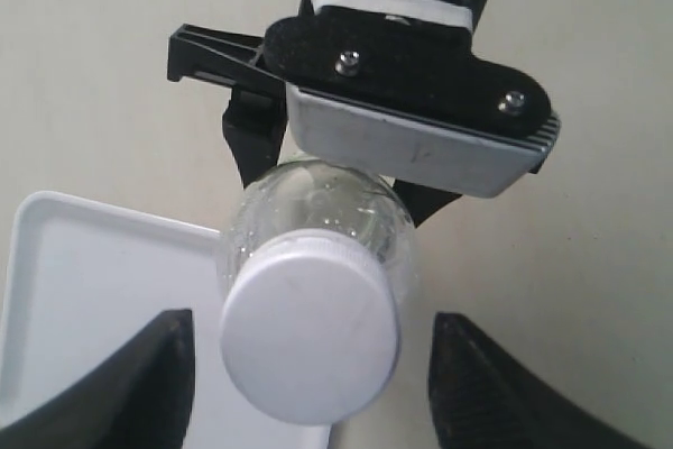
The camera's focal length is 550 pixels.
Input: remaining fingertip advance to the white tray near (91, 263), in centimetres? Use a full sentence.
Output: The approach depth from the fingertips to the white tray near (91, 263) is about 26.1 centimetres.
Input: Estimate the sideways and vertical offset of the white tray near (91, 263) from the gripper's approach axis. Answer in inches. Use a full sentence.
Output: Aligning the claw with the white tray near (91, 263) in the gripper's frame takes 6.3 inches to the left and 4.3 inches down.
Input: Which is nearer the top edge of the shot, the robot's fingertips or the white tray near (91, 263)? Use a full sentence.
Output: The white tray near (91, 263) is nearer the top of the shot than the robot's fingertips.
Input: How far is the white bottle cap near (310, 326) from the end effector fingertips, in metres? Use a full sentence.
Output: Measured at the fingertips, my distance to the white bottle cap near (310, 326) is 0.006 metres.
